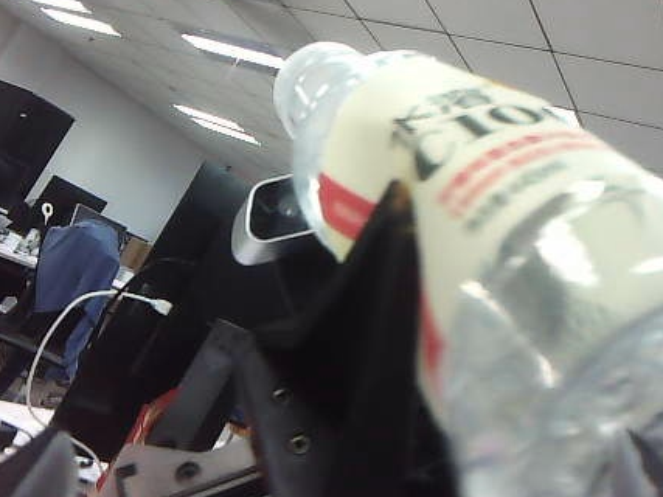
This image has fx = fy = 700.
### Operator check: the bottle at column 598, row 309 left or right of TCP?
Should be right.

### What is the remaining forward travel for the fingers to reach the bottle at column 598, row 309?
Approximately 0.9 cm.

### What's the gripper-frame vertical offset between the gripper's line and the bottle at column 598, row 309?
1.5 cm up.

